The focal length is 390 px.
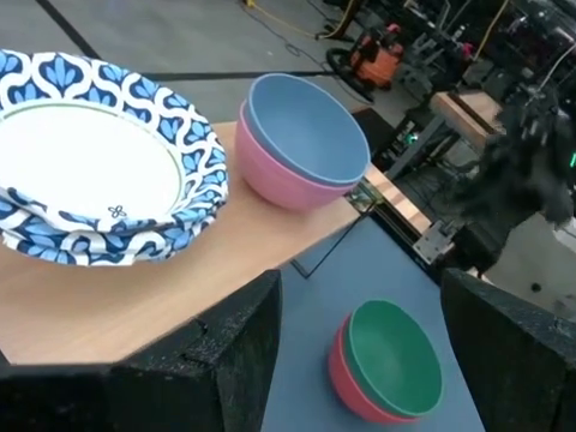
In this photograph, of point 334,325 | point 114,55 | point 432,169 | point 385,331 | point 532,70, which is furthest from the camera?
point 532,70

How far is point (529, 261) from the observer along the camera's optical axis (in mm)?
3022

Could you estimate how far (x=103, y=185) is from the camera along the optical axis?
11.84 inches

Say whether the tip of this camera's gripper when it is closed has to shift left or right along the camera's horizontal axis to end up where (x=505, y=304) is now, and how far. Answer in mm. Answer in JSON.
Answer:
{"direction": "right", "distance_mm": 24}

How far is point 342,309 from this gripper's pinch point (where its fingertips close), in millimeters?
546

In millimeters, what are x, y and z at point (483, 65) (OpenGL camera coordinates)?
(2250, 1739, -4269)

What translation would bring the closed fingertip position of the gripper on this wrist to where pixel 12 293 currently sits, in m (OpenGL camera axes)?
(-0.190, -0.027, -0.148)

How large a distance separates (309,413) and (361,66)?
183.37 inches

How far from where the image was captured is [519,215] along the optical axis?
42.6 centimetres

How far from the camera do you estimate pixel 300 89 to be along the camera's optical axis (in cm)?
46.6

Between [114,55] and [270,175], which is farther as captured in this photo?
[114,55]

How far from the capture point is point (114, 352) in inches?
10.26

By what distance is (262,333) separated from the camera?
8.2 centimetres

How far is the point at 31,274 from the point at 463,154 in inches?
150.53

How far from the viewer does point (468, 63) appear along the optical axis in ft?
14.223

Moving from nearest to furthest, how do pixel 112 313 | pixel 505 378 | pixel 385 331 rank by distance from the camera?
1. pixel 505 378
2. pixel 112 313
3. pixel 385 331

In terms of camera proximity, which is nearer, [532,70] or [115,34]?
[115,34]

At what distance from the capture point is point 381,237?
2.769ft

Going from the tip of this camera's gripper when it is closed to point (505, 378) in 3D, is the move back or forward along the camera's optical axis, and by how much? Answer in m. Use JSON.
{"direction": "back", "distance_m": 0.037}

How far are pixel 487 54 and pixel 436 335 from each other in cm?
457.2

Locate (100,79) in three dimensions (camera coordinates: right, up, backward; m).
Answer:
(-0.148, 0.108, -0.325)

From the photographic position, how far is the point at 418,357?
476 millimetres

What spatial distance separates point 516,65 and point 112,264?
5.009m

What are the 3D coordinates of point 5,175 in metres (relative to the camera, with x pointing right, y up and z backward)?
(-0.174, 0.025, -0.259)

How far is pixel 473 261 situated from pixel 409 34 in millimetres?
4598

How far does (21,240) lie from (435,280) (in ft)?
2.511

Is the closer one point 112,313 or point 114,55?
point 112,313
